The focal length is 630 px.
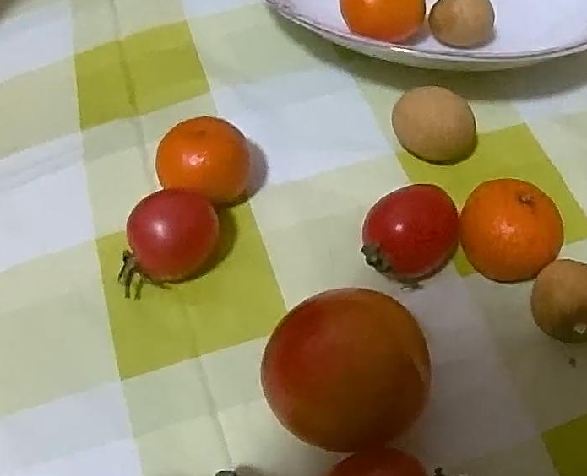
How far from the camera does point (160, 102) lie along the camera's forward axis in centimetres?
25.4

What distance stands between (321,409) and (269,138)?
0.402 ft

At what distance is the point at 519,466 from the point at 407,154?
11.9 centimetres

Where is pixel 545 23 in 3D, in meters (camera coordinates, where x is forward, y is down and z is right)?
(0.261, -0.102, 0.111)

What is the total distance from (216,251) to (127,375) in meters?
0.051

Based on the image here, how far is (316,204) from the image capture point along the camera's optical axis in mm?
219

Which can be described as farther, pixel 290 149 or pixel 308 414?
pixel 290 149

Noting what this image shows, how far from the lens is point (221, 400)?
0.584ft

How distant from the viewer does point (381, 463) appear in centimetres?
14.2

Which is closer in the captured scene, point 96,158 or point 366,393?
point 366,393

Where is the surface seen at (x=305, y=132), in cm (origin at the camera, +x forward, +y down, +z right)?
(23.8, -4.0, 0.4)

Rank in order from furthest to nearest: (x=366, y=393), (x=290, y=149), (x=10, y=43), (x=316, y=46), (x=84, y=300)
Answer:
(x=10, y=43)
(x=316, y=46)
(x=290, y=149)
(x=84, y=300)
(x=366, y=393)

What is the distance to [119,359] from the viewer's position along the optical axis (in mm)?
188

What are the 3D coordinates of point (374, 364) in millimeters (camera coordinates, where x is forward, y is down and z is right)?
(144, 29, 19)

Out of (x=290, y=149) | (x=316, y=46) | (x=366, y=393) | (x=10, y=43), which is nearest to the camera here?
(x=366, y=393)

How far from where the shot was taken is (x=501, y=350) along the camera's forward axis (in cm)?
18.2

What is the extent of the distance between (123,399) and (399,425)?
8.3 centimetres

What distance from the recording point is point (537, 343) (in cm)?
18.3

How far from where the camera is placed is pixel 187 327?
19.3cm

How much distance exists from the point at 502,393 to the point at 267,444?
70 mm

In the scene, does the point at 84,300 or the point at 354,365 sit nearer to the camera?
the point at 354,365

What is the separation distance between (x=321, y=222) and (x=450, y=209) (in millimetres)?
45

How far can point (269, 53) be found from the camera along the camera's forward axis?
0.874ft
